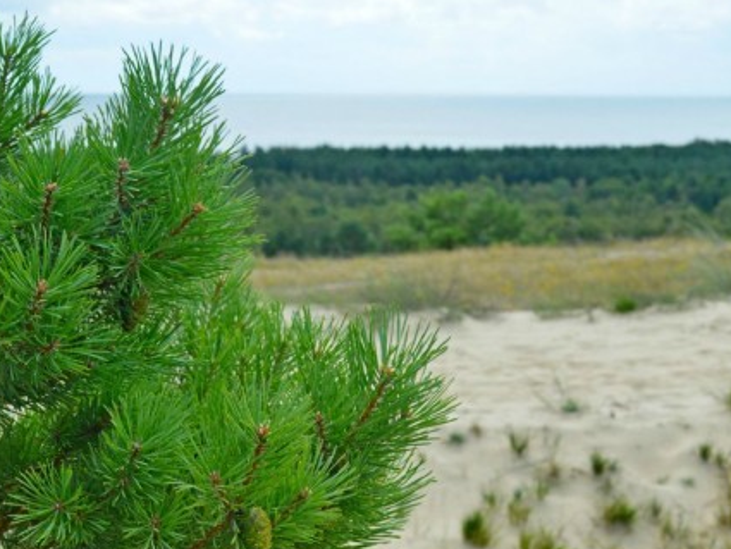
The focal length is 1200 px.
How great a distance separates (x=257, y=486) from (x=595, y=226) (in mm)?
47012

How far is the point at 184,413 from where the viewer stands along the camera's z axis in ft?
5.98

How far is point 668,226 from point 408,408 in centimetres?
4558

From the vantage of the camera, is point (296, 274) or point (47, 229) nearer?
point (47, 229)

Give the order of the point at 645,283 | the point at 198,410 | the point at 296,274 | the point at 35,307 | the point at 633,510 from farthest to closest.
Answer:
the point at 296,274, the point at 645,283, the point at 633,510, the point at 198,410, the point at 35,307

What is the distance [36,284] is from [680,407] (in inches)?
271

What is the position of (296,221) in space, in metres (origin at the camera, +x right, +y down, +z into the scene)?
(-2.85, -2.21, 49.67)

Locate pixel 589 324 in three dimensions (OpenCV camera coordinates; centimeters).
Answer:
(213, 48, 1150)

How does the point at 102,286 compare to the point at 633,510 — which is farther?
the point at 633,510

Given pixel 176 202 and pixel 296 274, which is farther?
pixel 296 274

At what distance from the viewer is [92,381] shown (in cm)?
188

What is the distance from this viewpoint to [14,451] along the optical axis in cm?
206

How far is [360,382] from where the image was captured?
2.13m

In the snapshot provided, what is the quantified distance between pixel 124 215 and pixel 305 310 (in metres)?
0.57

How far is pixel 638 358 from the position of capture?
31.9 ft

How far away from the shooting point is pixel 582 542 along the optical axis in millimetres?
6498

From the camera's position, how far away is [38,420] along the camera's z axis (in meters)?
2.07

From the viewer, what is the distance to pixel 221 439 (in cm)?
185

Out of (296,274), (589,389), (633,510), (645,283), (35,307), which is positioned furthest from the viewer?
(296,274)

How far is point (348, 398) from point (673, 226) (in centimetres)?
4506

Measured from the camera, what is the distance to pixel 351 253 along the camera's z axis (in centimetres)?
4578

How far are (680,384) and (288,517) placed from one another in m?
7.31

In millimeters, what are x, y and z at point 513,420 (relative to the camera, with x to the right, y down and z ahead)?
(969, 959, 7895)
